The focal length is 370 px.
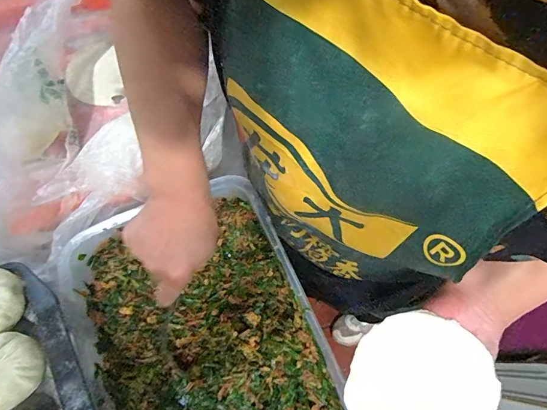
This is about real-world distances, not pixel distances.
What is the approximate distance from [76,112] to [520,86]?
0.613 m

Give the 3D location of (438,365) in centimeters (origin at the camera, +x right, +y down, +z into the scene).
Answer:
(14.4, 13.9, 30.4)

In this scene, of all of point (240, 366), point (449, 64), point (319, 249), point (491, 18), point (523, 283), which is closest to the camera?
point (491, 18)

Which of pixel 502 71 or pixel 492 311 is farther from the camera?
pixel 492 311

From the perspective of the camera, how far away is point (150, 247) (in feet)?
1.224

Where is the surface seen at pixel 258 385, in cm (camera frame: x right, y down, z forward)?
(-1.6, 21.3, 43.7)

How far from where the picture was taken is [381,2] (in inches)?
6.42

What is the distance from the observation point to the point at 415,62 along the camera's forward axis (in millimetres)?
171

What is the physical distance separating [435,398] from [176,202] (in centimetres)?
29.7

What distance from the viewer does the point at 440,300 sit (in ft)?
0.977

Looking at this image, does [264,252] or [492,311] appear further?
[264,252]

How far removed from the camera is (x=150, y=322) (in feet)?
1.505

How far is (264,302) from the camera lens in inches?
18.08

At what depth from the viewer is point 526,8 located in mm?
129

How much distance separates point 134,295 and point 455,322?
0.360 metres

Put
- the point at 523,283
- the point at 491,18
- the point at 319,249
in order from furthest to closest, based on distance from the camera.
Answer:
the point at 319,249 → the point at 523,283 → the point at 491,18

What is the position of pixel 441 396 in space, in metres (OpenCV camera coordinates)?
(0.144, 0.164, 0.301)

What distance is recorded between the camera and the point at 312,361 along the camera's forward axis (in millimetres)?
421

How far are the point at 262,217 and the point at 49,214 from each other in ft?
0.902

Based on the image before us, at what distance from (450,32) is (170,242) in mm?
303

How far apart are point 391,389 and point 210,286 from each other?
0.251 meters

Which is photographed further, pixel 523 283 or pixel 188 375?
pixel 188 375

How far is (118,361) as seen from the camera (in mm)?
435
